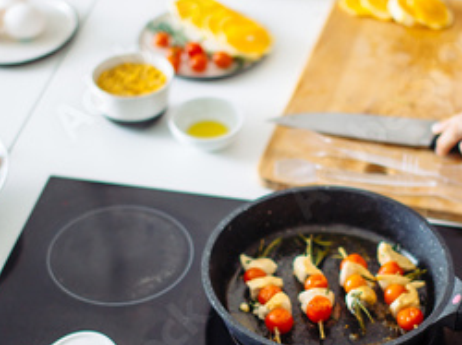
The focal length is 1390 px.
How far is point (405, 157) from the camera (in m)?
1.722
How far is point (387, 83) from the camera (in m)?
1.820
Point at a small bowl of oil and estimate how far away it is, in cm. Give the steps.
Location: (206, 122)
Endpoints: (169, 122), (243, 124)
Apparent size = √((243 − 169)² + (124 − 122)²) = 74 px
True size ≈ 9.4 cm
Distance from the camera = focal length × true size / apparent size = 1390 × 9.4 / 74 = 176.6 cm
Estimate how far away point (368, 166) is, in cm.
171.3
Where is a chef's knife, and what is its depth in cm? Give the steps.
Location: (364, 128)
Endpoints: (274, 118), (435, 135)
Apparent size = √((435 − 274)² + (135 − 118)²) = 162 px
True size ≈ 20.3 cm
Distance from the camera = focal length × true size / apparent size = 1390 × 20.3 / 162 = 174.2 cm
